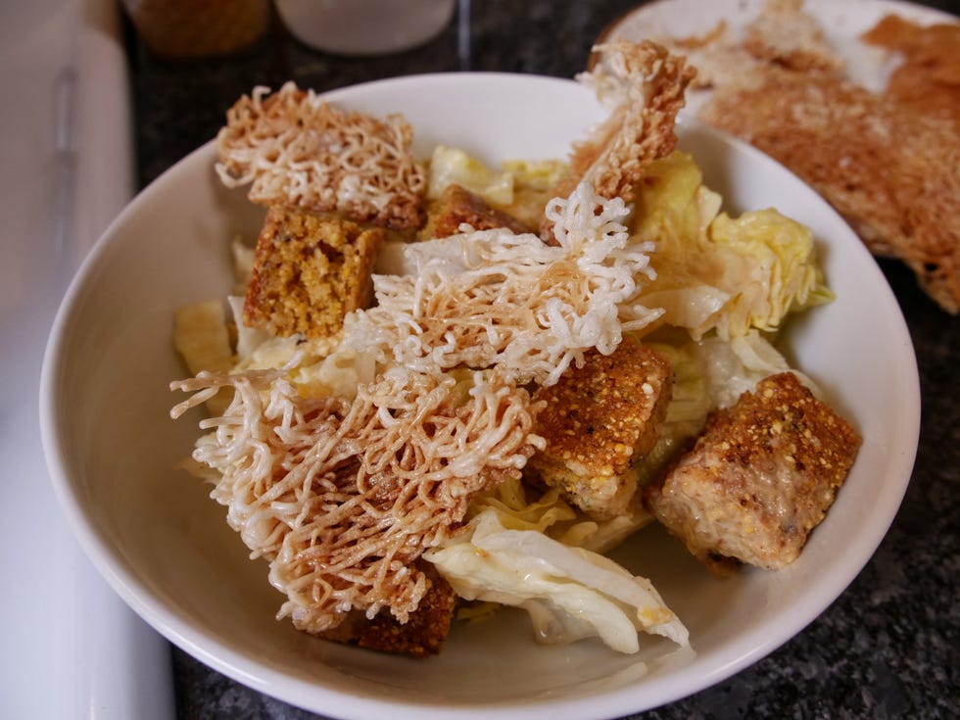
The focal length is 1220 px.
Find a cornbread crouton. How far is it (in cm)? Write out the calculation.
Location: (758, 476)
Edge pixels: (684, 541), (833, 411)
Size in the image = √((833 - 684)² + (541 - 411)²) = 198 px
Actual size ≈ 4.3 cm
Depth = focal length × actual size / size in the image = 1220 × 4.3 / 198 = 26.5 cm
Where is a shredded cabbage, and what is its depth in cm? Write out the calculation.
Location: (554, 585)
Edge pixels: (429, 550), (688, 636)
Size in the image = √((688 - 429)² + (636 - 550)²) = 273 px
Actual size ≈ 5.7 cm
Depth = focal length × actual size / size in the image = 1220 × 5.7 / 273 = 25.5 cm
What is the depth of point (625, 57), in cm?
30.7
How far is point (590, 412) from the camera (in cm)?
27.1
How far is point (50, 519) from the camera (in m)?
0.303
